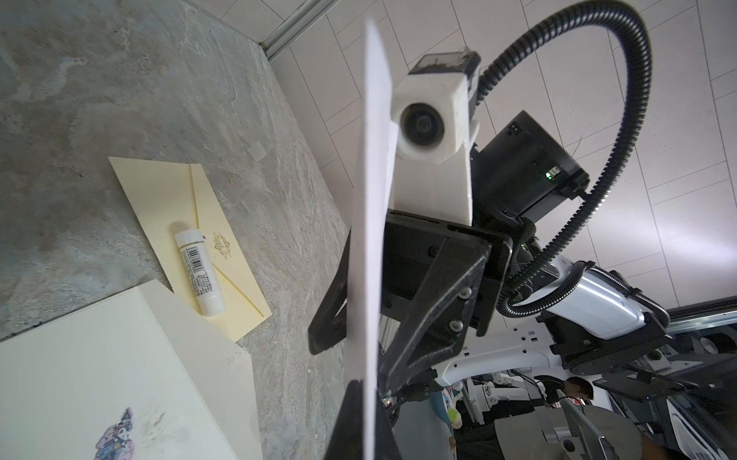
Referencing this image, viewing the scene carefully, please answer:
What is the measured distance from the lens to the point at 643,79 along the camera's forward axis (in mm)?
92

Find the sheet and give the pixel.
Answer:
(369, 199)

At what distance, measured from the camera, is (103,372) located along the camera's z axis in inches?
8.08

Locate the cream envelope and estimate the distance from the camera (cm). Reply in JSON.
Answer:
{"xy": [159, 187], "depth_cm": 29.7}

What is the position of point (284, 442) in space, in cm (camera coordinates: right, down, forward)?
(-9.1, 23.6, 32.8)

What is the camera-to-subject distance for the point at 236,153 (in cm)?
43.3

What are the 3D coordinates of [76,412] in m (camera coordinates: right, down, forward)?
(-0.203, 0.114, 0.185)

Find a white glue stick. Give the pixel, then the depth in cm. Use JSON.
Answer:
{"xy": [198, 274], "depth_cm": 28.4}

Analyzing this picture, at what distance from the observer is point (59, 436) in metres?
0.175

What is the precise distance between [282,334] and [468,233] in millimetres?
325

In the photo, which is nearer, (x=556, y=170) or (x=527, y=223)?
(x=556, y=170)

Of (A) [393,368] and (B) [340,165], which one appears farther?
(B) [340,165]

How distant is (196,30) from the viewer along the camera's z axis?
1.483 feet

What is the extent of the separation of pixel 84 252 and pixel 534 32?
334 mm

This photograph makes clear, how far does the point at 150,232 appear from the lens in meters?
0.271

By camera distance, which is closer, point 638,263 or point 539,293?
point 539,293

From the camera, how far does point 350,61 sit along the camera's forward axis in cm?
67.4

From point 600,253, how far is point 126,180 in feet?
3.074

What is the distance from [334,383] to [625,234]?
75.0 cm

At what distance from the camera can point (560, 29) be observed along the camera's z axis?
0.290 ft
